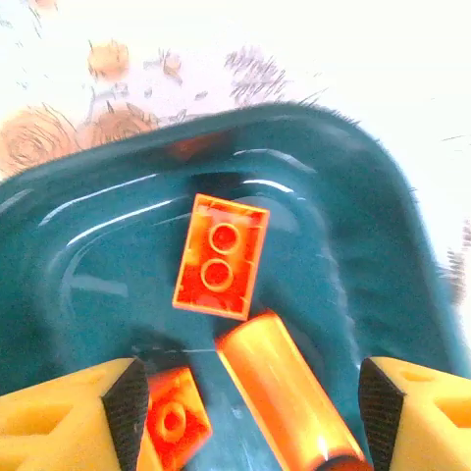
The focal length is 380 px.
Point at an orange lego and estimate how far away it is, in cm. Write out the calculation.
Position in the image: (226, 233)
Opposite edges: (208, 313), (233, 202)
Span in pixels = sqrt((233 - 208)^2 + (313 - 202)^2) = 114 px
Actual span ≈ 4.8 cm
Depth = focal length * actual span / span in pixels = 380 * 4.8 / 114 = 16.0 cm
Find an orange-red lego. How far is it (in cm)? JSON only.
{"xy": [178, 422], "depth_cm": 16.3}
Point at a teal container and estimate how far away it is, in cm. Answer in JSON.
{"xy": [53, 277], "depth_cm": 16.6}
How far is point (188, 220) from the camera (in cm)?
18.2
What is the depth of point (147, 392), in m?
0.10
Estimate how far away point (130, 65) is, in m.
0.18
